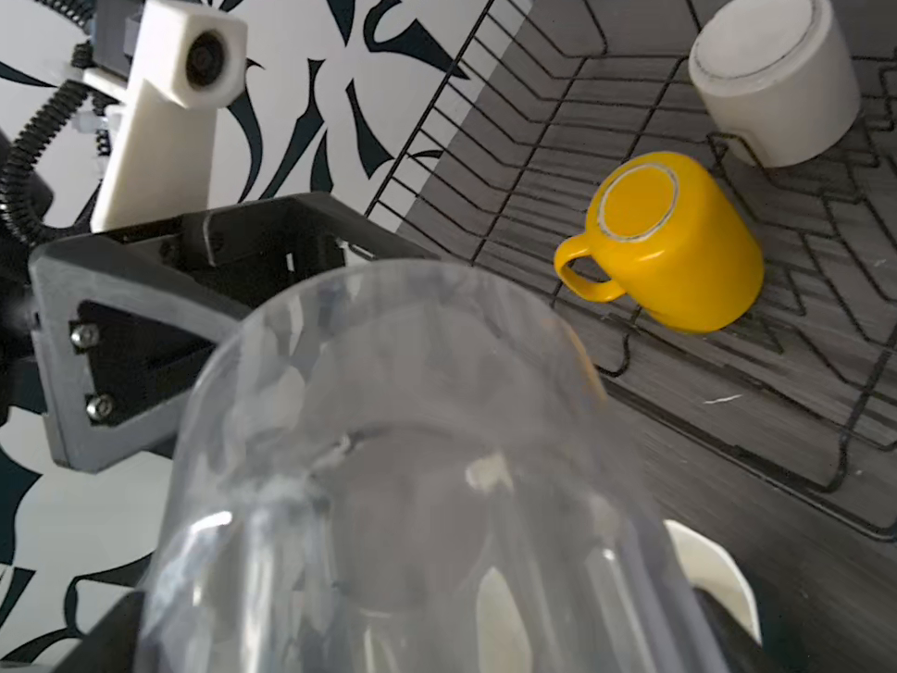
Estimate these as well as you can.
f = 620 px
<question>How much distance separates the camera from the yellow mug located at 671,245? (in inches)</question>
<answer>I'd say 13.8 inches.</answer>
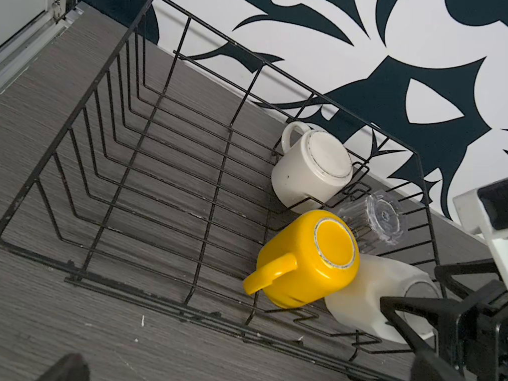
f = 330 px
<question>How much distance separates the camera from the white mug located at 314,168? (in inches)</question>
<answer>I'd say 16.2 inches.</answer>
